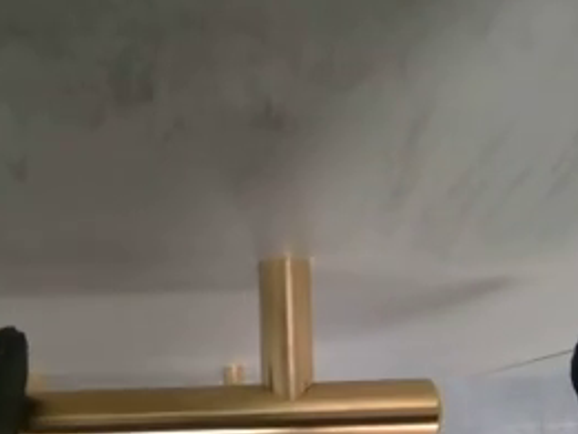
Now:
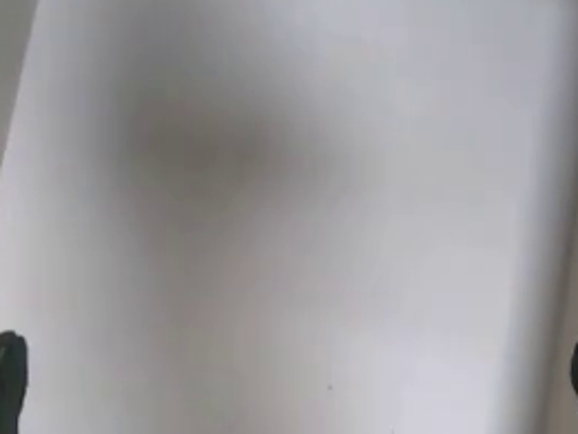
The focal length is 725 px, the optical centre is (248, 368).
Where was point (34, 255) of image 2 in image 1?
out of view
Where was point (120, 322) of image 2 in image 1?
out of view
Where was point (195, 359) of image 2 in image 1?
out of view
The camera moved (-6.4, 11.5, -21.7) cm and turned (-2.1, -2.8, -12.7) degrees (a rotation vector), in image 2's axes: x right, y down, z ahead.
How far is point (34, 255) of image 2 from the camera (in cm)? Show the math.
Same point in image 1: out of view, so can't triangulate
Depth by eye: about 40.1 cm
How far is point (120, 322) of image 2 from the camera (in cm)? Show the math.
Same point in image 1: out of view, so can't triangulate
Depth by eye: about 40.1 cm
